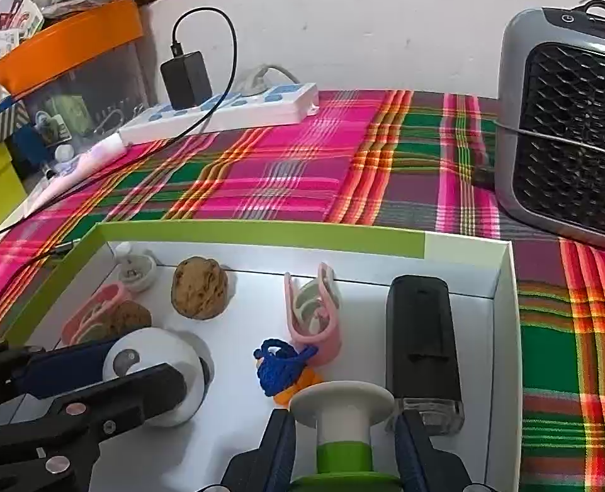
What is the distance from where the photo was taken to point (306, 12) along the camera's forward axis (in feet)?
1.60

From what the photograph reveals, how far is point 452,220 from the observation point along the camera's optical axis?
0.22 metres

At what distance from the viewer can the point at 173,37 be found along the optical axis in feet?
1.34

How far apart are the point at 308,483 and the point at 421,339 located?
68 millimetres

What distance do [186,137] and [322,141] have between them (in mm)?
177

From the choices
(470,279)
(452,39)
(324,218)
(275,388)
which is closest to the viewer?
(275,388)

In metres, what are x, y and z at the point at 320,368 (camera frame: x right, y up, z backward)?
(0.007, -0.051, -0.155)

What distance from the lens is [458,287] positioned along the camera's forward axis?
6.62 inches

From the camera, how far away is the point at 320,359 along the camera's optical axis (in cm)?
15.3

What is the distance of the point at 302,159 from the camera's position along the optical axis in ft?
1.03

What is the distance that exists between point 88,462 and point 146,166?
352 millimetres

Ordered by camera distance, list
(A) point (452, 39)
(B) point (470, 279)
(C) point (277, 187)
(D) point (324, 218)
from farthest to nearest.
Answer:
(A) point (452, 39)
(C) point (277, 187)
(D) point (324, 218)
(B) point (470, 279)

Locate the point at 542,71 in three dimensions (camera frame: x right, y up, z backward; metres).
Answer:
(0.111, 0.092, -0.150)

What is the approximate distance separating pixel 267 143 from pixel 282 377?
10.38 inches

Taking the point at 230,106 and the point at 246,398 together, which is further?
the point at 230,106

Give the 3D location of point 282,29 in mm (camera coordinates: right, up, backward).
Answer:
(-36, 326, -514)

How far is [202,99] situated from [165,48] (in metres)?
0.25

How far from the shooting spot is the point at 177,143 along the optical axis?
42.1 centimetres

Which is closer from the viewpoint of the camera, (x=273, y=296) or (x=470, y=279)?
(x=470, y=279)

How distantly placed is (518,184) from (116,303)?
0.742 feet

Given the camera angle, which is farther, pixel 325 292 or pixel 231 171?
pixel 231 171

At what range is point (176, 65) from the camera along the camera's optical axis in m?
0.41

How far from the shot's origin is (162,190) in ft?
1.06
